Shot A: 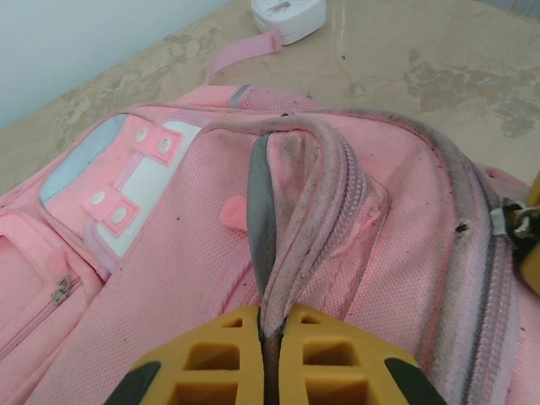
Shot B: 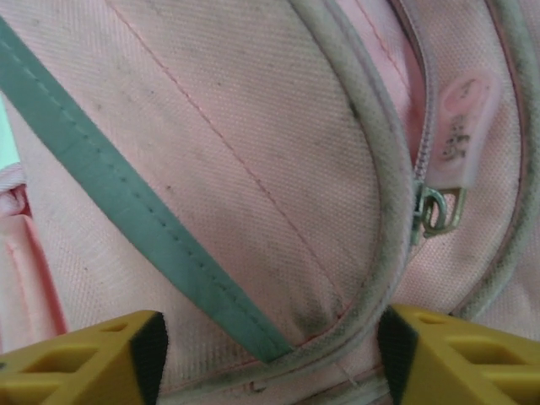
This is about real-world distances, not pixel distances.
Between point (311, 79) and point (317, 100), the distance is 5 mm.
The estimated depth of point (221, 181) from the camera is 87 mm.
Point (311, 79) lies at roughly 75 mm from the camera.
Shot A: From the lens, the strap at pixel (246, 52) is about 456 mm away.
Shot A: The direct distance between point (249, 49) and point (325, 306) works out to 440 mm.
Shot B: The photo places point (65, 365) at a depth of 71 mm.
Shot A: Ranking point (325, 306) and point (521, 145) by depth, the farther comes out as point (521, 145).
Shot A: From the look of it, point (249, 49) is 457 mm from the camera.
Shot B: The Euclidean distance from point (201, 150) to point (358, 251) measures 49 mm.
